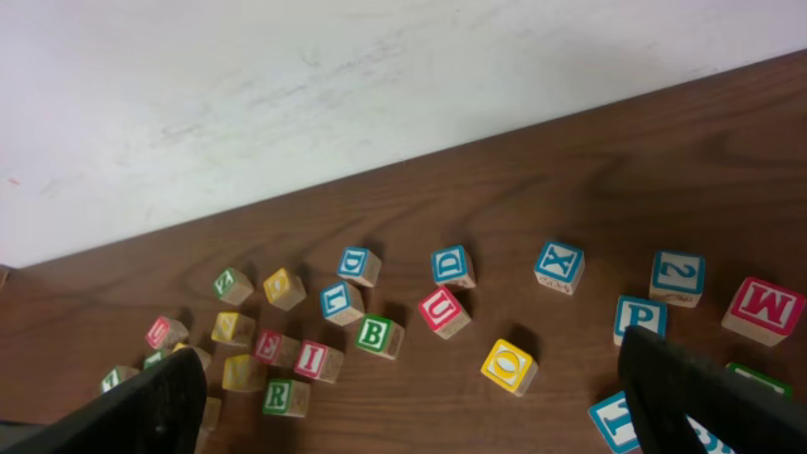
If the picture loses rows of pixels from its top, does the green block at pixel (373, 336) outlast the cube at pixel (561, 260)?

Yes

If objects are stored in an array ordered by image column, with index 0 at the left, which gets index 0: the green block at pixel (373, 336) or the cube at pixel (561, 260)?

The green block

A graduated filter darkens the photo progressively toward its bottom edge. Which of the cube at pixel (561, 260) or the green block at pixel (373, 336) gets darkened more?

The green block

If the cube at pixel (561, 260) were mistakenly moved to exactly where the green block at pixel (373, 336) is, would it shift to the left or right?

Left

